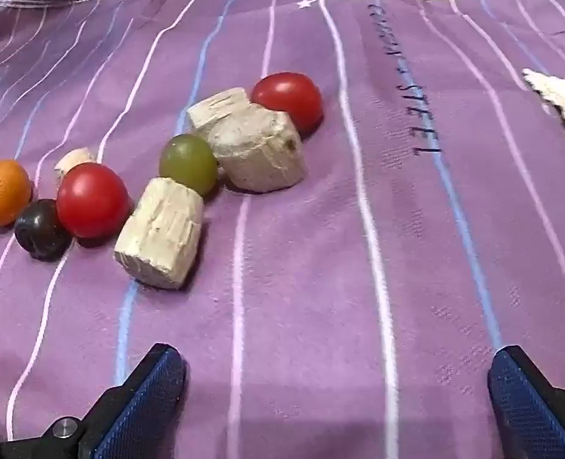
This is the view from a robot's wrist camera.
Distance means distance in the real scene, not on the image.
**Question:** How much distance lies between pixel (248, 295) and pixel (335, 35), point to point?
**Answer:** That's roughly 183 mm.

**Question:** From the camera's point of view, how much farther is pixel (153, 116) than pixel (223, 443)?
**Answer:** Pixel (153, 116) sits 102 mm further back.

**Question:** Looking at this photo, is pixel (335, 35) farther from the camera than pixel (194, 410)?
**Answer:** yes

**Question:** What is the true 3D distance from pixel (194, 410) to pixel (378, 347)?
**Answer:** It's about 62 mm.

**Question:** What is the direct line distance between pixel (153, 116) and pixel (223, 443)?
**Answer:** I get 172 mm.

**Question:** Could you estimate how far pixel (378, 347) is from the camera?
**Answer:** The camera is 113 mm from pixel (378, 347).

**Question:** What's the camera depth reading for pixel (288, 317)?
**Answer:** Maybe 123 mm.

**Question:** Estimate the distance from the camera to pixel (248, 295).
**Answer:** Maybe 129 mm.

